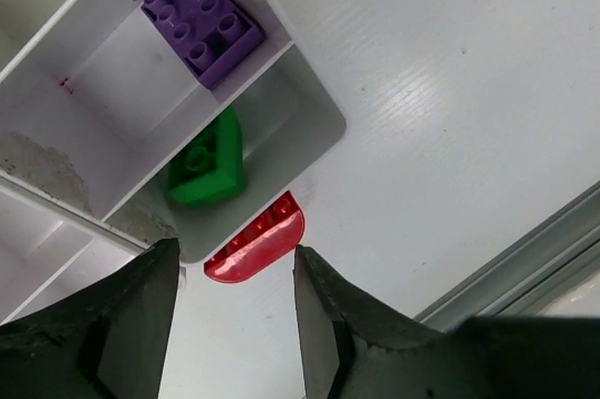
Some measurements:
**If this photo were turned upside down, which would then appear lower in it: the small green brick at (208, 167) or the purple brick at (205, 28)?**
the purple brick

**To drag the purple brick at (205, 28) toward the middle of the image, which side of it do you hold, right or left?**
right

